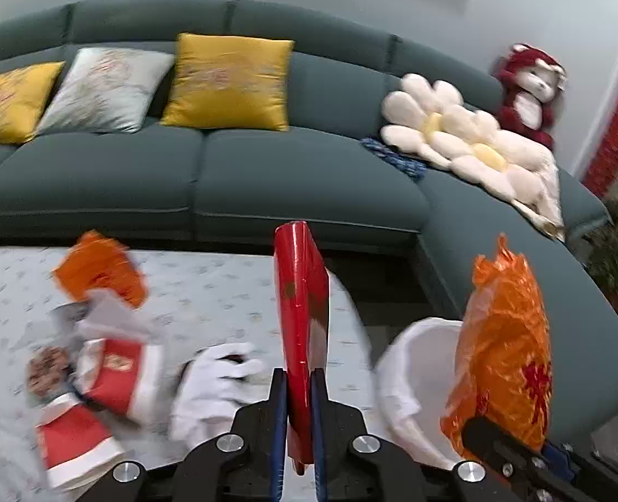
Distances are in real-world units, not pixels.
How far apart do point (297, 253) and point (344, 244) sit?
0.914 m

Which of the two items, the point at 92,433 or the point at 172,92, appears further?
the point at 172,92

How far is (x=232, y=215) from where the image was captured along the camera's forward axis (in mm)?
880

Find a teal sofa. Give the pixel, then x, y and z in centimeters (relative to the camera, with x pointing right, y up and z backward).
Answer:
(198,179), at (-28.9, 19.3, -85.5)

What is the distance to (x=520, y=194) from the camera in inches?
46.21

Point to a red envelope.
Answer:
(304, 317)

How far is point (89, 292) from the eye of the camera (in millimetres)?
316

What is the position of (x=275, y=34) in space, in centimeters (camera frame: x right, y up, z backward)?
(-12.7, 90.4, -120.1)

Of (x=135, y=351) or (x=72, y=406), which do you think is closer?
(x=72, y=406)

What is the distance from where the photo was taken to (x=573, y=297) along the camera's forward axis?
787mm

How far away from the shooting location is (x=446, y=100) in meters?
1.355

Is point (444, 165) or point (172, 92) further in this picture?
point (444, 165)

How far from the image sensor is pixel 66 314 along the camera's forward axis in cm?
30.7

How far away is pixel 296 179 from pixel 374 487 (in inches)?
35.39

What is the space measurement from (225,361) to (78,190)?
0.717m

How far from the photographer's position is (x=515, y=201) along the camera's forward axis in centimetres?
115.4

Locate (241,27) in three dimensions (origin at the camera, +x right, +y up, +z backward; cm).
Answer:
(-26.5, 93.1, -115.9)

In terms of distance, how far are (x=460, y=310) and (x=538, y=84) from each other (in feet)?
4.914

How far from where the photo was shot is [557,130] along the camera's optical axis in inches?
57.27
